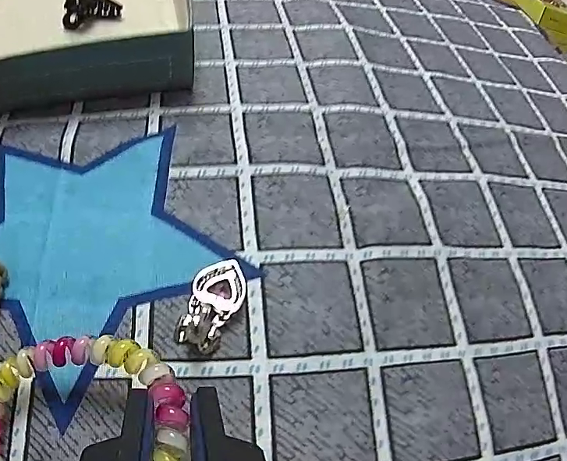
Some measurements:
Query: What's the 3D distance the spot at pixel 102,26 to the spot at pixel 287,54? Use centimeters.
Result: 11.6 centimeters
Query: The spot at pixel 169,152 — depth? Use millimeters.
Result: 206 millimeters
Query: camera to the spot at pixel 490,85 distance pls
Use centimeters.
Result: 28.5 centimeters
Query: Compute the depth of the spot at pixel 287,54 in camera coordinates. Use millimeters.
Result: 267 millimeters
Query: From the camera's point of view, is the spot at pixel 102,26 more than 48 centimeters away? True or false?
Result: false
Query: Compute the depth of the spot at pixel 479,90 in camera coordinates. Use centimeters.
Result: 27.7 centimeters
